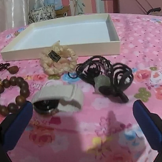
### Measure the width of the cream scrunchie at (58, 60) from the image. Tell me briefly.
Edge to edge, the cream scrunchie at (58, 60) spans 7cm.

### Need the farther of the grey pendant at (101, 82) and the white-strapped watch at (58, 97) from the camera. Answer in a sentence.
Seen from the camera, of the grey pendant at (101, 82) and the white-strapped watch at (58, 97) the further one is the grey pendant.

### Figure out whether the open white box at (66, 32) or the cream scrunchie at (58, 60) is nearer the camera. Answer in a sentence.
The cream scrunchie at (58, 60) and the open white box at (66, 32) differ in depth, and the closer of them is the cream scrunchie.

